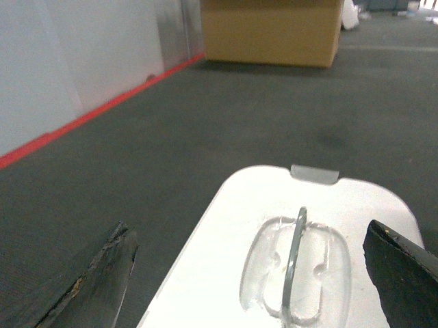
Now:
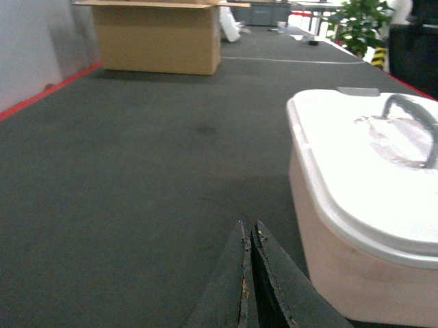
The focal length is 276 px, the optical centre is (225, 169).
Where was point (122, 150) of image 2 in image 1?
[221, 159]
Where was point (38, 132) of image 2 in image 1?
[133, 127]
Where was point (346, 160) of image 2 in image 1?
out of view
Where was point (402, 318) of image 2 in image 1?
out of view
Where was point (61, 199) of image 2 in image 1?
[143, 223]
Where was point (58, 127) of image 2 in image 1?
[153, 123]
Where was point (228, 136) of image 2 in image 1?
[363, 151]
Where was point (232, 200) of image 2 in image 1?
hidden
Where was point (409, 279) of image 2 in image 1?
out of view
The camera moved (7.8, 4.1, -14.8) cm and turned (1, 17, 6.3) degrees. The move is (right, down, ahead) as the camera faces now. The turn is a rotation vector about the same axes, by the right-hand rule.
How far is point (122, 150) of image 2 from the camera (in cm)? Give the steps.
Same point in image 1: (221, 159)
Lens distortion: small
With the camera's turn undone = (221, 159) rotated by (-1, -17, -6.3) degrees = (136, 169)
Disparity in y = 169 − 150 = 19 px
Pixels from centre = 169 − 169 = 0 px
Depth = (focal length × move down − pixels from centre × move ahead) / disparity = (276 × 4.1 − 0 × (-14.8)) / 19 = (1131.6 − 0) / 19 = 1131.6 / 19 = 59.6 cm
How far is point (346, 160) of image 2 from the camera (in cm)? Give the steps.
Same point in image 1: out of view, so can't triangulate
Depth ≈ 27.3 cm
